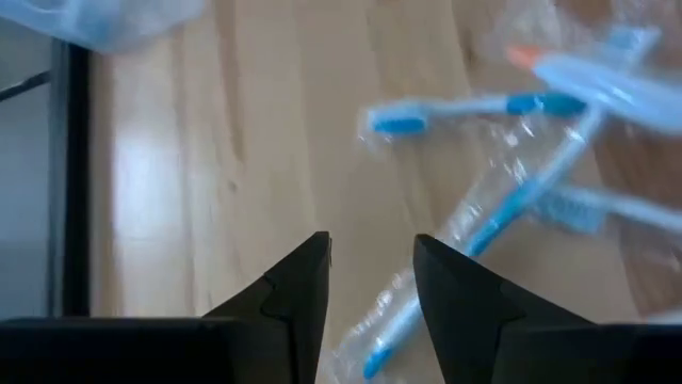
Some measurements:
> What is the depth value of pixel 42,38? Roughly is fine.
28 centimetres
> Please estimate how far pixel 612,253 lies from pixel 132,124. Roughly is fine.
30 centimetres
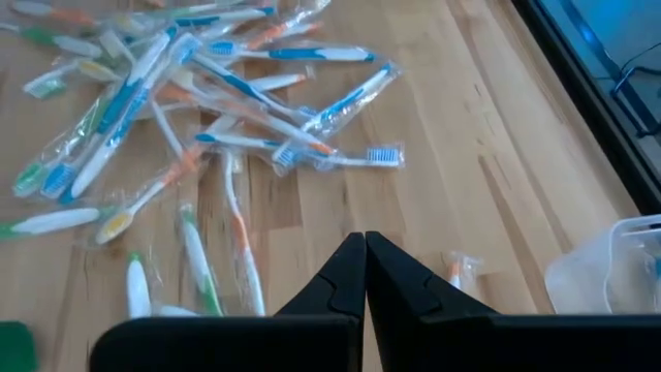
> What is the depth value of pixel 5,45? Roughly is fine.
35 centimetres
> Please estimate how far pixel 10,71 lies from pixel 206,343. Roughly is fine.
45 centimetres
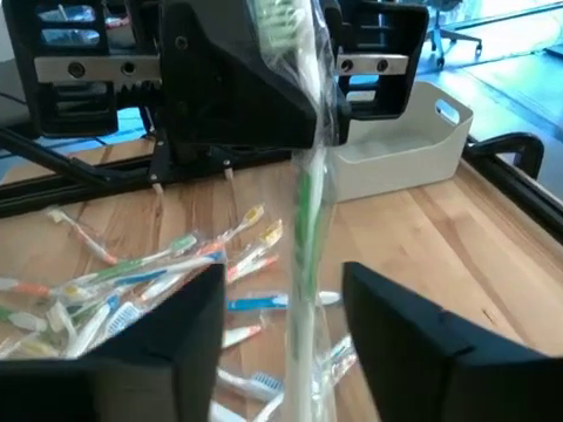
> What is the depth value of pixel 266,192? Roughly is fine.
51 centimetres
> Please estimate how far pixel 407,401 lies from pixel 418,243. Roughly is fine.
35 centimetres
